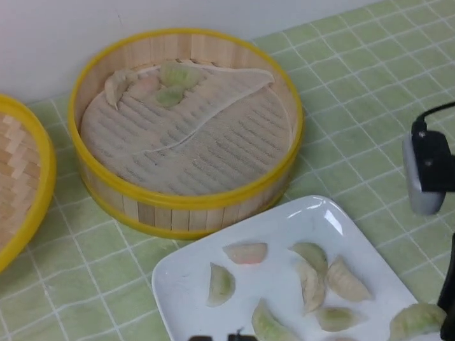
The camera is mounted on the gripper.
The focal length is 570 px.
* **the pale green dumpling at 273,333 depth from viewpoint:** 55.4 cm
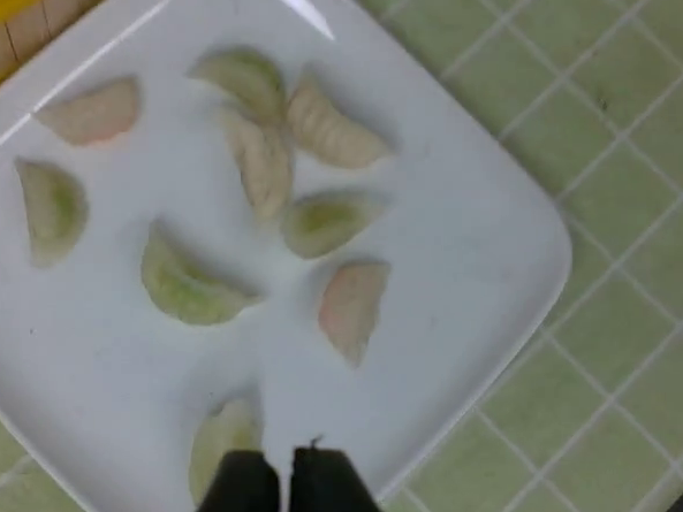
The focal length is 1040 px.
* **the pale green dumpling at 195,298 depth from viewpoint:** 43.8 cm
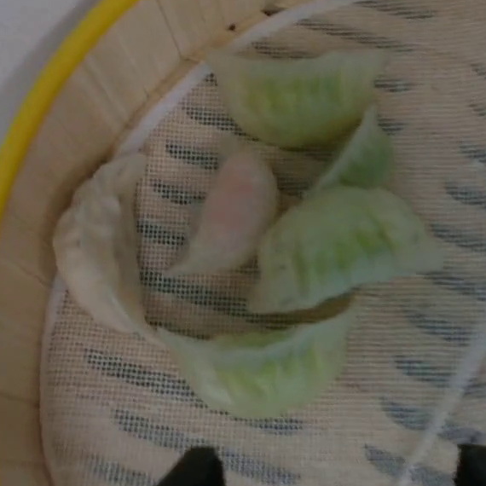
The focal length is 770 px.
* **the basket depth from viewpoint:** 22.4 cm
